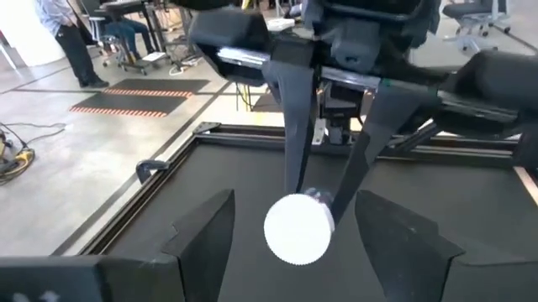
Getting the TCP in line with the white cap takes 0.1 cm to the right and 0.5 cm down.
